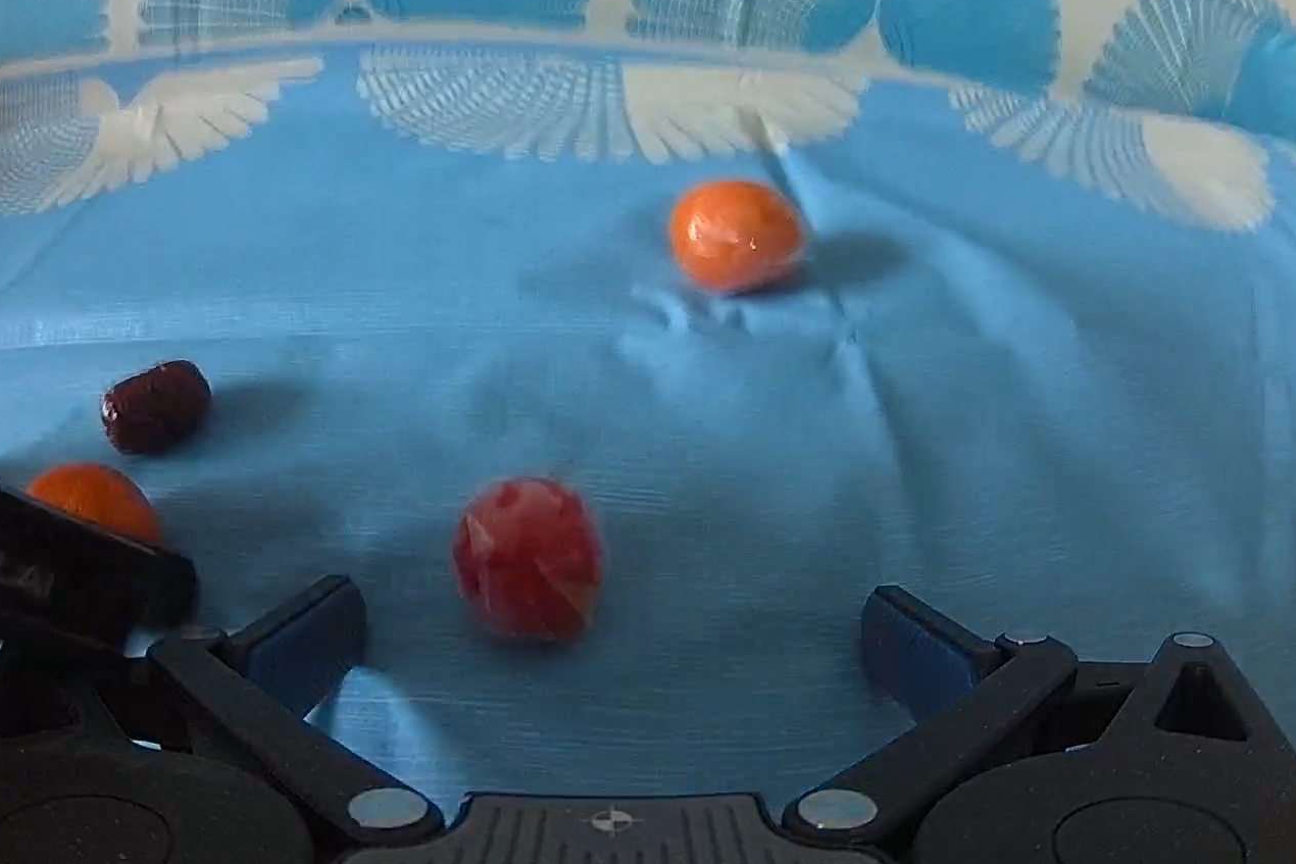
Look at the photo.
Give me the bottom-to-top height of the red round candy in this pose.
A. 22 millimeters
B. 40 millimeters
A. 22 millimeters
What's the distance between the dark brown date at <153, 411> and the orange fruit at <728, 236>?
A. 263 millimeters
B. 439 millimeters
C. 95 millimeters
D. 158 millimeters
D. 158 millimeters
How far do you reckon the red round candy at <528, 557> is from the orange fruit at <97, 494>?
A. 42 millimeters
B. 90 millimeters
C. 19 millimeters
B. 90 millimeters
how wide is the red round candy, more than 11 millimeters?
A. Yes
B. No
A. Yes
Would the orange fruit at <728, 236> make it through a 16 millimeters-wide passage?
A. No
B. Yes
A. No
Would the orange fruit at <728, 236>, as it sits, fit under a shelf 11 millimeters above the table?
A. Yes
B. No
B. No
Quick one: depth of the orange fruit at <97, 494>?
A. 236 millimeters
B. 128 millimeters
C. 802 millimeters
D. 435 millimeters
B. 128 millimeters
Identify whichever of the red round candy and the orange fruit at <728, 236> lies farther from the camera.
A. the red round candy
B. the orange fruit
B. the orange fruit
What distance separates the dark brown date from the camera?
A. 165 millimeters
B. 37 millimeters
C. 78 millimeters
A. 165 millimeters
